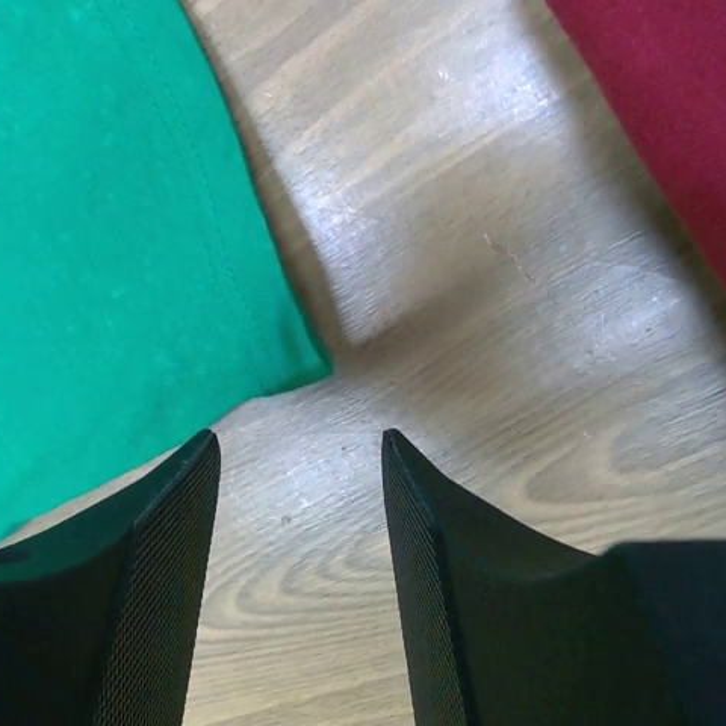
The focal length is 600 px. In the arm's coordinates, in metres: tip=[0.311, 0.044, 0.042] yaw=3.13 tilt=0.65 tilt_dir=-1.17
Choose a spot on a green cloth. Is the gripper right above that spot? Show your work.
Green cloth: pixel (64, 294)
Where the gripper would land: (329, 406)
Offset right in the picture ≈ -0.086 m
Offset up in the picture ≈ 0.031 m
Picture right, in the arm's axes = (cos(yaw), sin(yaw)) = (cos(3.13), sin(3.13)) = (-1.000, 0.012)
Picture up, in the arm's axes = (-sin(yaw), cos(yaw)) = (-0.012, -1.000)
Move = offset right × picture right + offset up × picture up = -0.086 × (-1.000, 0.012) + 0.031 × (-0.012, -1.000) = (0.086, -0.032) m
Target = tip + move = (0.311, 0.044) + (0.086, -0.032) = (0.397, 0.012) m
Length of the move = √(0.086² + (-0.032)²) = 0.092 m
Lined up (within 0.02 m)? 0.092 ≥ 0.02, so no
